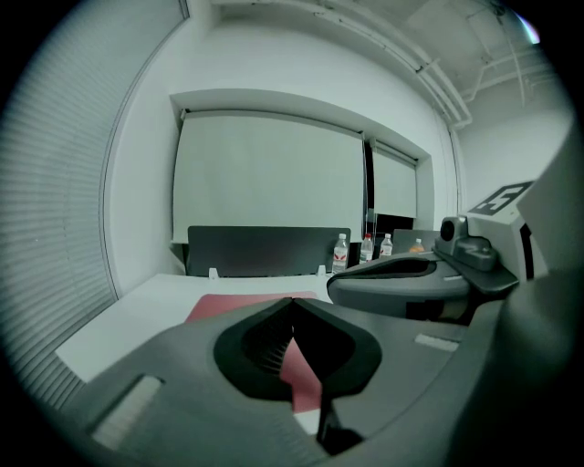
Prompt: Report the depth value at point <278, 227>.
Response: 24.6in.

Prompt: Find the distance between point <252, 130> and the camera.
Response: 28.7in.

Prompt: How far away does point <241, 283> sit from the point where this was shot?
Response: 23.0in.

Prompt: Which has the larger distance to the camera, point <208, 227> or point <340, 311>?
Response: Point <208, 227>.

Prompt: In the actual world, point <314, 134> is how far from point <241, 283>?
Response: 39.3in.

Prompt: How far off is point <314, 134> from whoever took this picture?
Response: 32.2in.

Prompt: Could you estimate how far point <287, 202> is from the camera?
Response: 32.4in.

